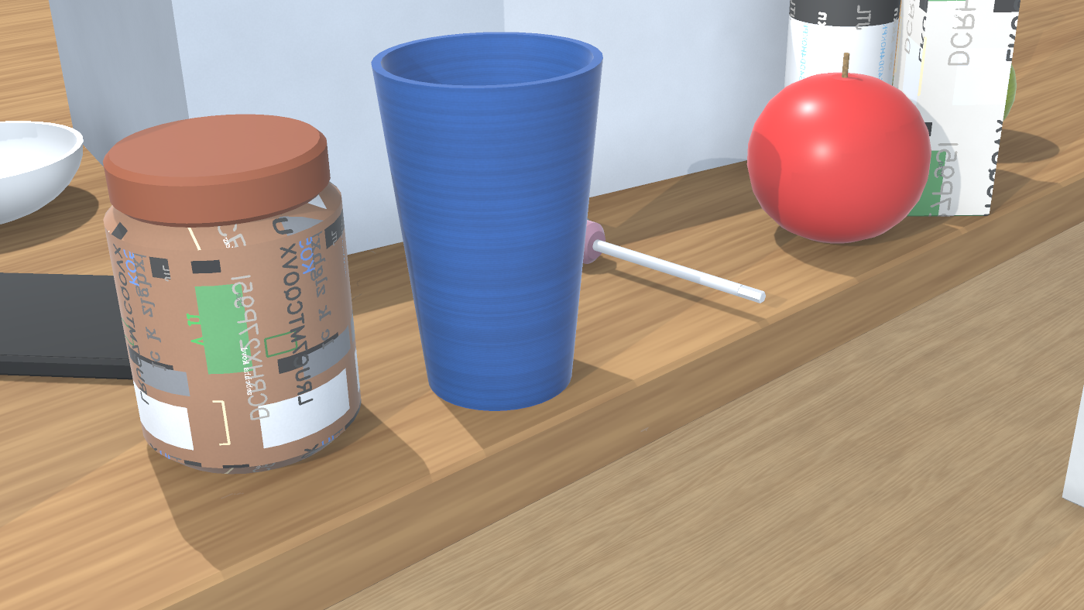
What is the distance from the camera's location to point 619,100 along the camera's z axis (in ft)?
1.92

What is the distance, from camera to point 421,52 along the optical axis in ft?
1.34

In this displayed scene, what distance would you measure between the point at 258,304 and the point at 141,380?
2.00 inches

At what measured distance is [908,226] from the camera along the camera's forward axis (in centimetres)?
55.5

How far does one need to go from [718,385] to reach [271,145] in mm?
195

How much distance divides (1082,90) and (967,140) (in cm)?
25.7

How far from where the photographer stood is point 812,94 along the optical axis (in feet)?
1.67

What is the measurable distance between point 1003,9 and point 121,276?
383mm

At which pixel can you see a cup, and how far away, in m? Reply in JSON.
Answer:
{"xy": [492, 204], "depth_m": 0.371}

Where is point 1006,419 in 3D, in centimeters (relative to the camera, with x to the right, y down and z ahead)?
(76.7, 18.8, 199.7)

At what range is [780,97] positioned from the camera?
52.1 centimetres

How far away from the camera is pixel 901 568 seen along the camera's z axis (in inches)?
64.88

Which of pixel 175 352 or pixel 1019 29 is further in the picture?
pixel 1019 29

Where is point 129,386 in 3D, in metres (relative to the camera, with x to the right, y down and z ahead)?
(-0.147, 0.029, 0.431)

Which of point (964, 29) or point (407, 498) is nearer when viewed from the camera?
point (407, 498)

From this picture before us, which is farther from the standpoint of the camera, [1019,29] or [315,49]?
[1019,29]

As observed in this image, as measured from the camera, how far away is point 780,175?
1.673ft

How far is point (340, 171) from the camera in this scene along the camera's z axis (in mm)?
521
